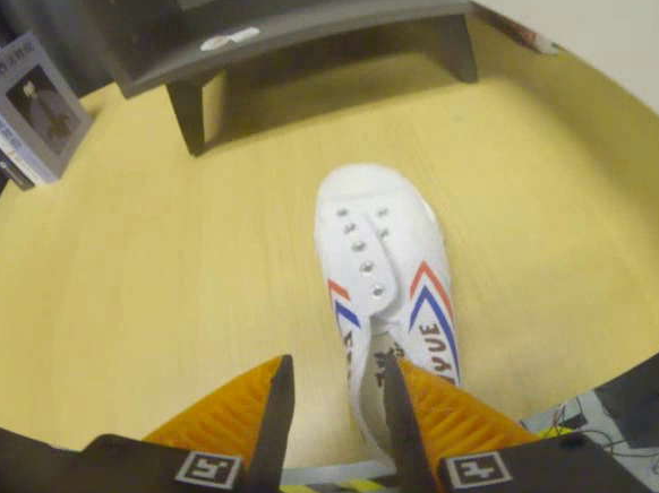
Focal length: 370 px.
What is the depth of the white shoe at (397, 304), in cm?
21.4
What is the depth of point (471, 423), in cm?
9.0
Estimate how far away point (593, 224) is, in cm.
27.1
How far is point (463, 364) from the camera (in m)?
0.228
